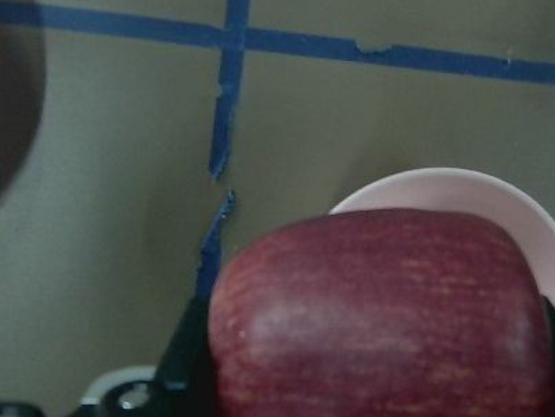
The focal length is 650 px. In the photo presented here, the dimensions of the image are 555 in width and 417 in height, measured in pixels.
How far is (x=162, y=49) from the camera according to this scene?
285mm

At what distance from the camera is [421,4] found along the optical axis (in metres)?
0.29

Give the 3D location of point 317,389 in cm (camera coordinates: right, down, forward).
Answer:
(0.7, 3.1, 11.2)

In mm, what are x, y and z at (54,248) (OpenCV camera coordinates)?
(-99, 18, 296)

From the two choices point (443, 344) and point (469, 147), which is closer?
point (443, 344)

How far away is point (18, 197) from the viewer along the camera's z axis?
11.50 inches

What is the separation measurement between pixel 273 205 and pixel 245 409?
0.19m

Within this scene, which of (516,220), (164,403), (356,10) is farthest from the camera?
(356,10)

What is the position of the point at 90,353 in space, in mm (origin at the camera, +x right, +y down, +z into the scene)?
(-85, 66, 305)

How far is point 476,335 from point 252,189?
192mm

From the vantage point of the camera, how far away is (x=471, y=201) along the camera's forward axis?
0.26 meters

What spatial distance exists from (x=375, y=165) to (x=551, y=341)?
0.598 ft

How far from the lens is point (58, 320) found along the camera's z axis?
11.89 inches

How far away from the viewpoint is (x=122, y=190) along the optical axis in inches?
11.56

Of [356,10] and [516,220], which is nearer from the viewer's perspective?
[516,220]

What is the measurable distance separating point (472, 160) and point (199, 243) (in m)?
0.13

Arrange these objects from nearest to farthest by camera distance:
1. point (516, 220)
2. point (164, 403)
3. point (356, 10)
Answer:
point (164, 403)
point (516, 220)
point (356, 10)

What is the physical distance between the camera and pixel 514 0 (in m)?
0.29

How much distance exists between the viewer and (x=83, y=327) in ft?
0.99

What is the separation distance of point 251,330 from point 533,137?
0.22 m

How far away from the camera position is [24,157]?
0.949 feet

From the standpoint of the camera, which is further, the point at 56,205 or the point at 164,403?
the point at 56,205
